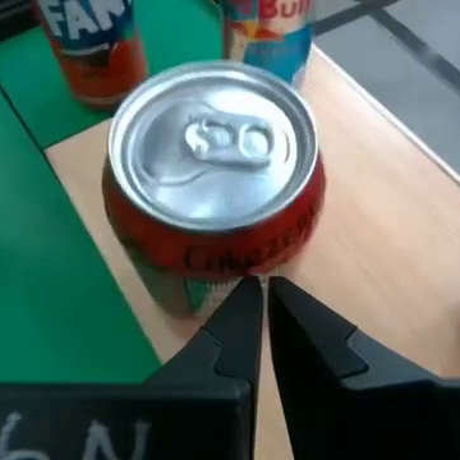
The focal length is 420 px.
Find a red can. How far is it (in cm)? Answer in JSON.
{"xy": [90, 30], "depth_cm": 26.4}
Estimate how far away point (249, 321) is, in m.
0.079
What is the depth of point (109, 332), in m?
0.251
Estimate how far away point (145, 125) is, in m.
0.112
